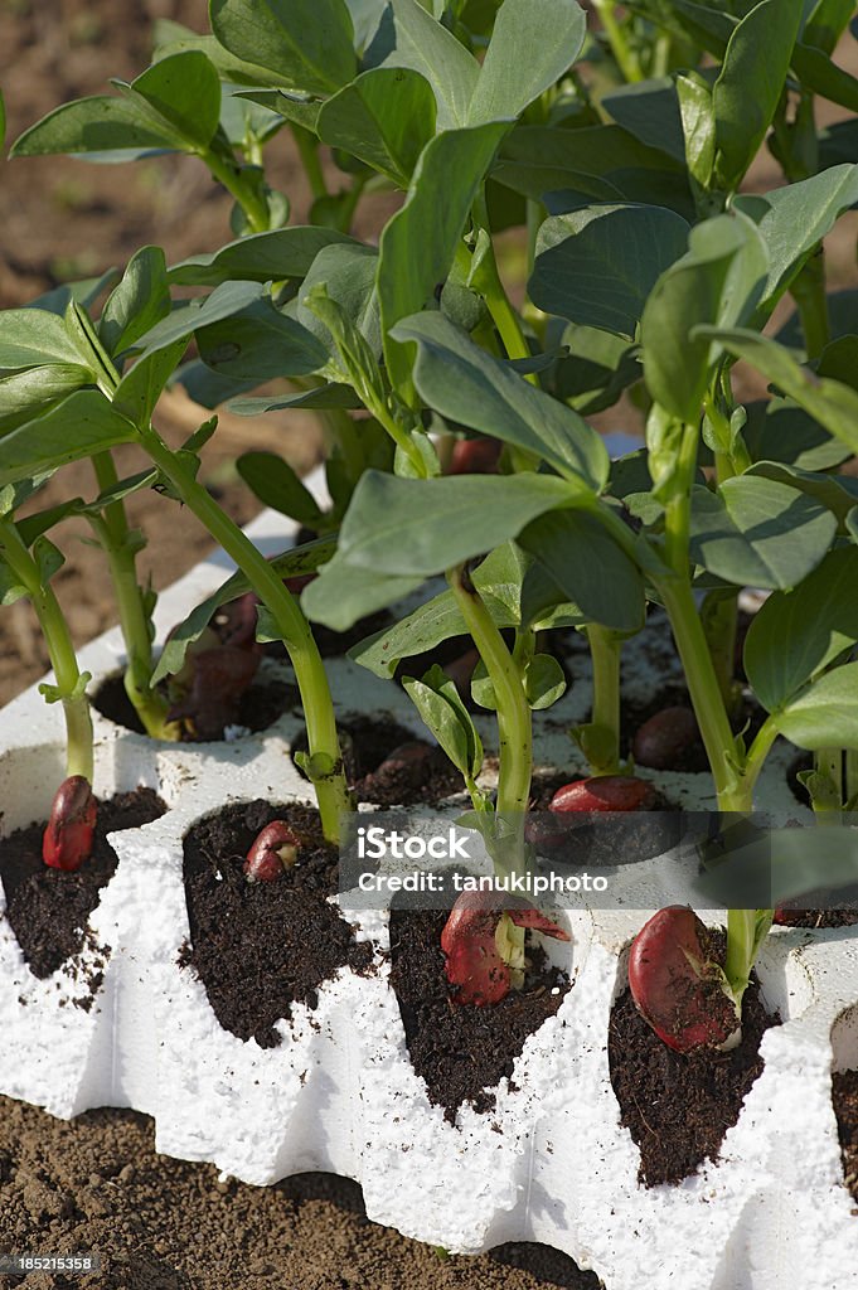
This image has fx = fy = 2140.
**Give me the range from the camera to the green stem near x=287, y=629. Report lengths in cm. Digits only.**
47.1

**What distance separates pixel x=595, y=596 from the camera (cm)? Digits only.**
38.8

**Let me check the distance from the green stem near x=287, y=629 to pixel x=595, y=596. Report lengths in cm. Digits only.**
10.3

**what depth is pixel x=706, y=1031 at
Report lengths in cm. Digits only.**
45.9

**i need the depth for pixel x=544, y=1092
Report lengths in cm. Digits only.**
46.9

**Report the point-to-point distance between pixel x=260, y=250 and pixel x=544, y=1092. Report lengths in cm. Digits only.**
19.5

**Tell me the distance from the camera to pixel x=260, y=250. Report lengths in cm. Digits only.**
46.7

